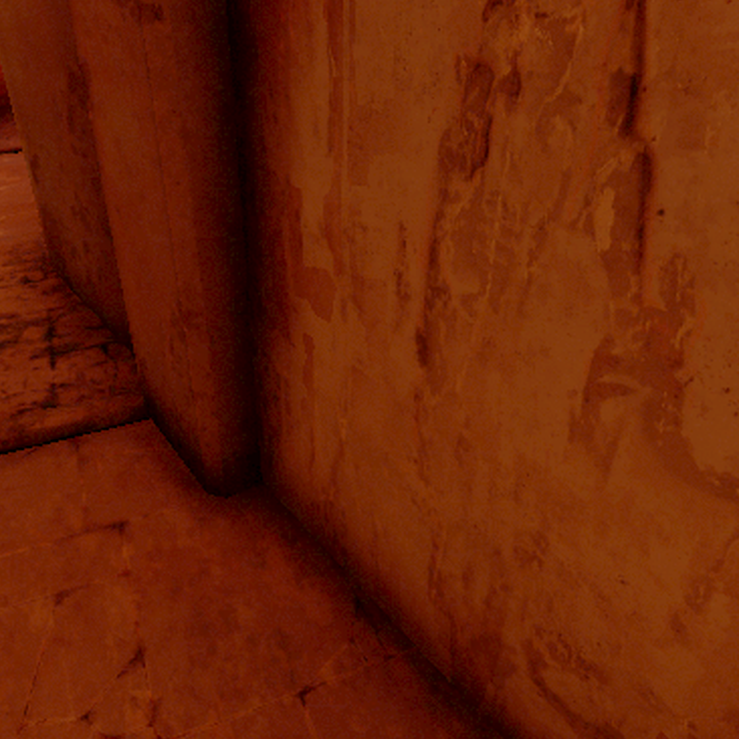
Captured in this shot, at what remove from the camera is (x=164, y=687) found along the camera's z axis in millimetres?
2619

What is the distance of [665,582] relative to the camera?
174 cm

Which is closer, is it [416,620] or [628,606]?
[628,606]

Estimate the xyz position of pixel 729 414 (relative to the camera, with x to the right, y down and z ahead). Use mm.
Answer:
(716, 85, 1449)

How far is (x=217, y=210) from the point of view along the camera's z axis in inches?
102

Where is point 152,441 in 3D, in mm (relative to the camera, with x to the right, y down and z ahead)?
(-1333, 430, 3805)

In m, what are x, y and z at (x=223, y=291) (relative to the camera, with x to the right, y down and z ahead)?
(-0.67, -0.35, 2.82)

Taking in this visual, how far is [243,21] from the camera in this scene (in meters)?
2.19

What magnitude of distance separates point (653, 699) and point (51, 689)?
7.18 feet

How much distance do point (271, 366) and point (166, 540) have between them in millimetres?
1072

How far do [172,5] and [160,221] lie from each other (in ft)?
2.85

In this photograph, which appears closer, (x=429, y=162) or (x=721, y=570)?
(x=721, y=570)

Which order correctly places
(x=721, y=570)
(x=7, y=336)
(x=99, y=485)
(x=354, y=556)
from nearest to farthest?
(x=721, y=570), (x=354, y=556), (x=99, y=485), (x=7, y=336)

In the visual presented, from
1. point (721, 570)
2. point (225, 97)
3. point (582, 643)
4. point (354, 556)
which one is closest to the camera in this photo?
point (721, 570)

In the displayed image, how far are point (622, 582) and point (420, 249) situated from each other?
1.04 metres

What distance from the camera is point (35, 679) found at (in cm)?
259

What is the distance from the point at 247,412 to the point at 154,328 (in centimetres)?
66

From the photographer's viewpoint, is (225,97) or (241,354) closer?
(225,97)

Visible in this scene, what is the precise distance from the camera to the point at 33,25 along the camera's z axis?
3.73 m

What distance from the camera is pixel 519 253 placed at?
1682 mm

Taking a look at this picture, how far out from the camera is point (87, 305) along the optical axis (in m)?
5.08

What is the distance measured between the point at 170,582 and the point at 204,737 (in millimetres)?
736

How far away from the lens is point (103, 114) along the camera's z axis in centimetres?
279
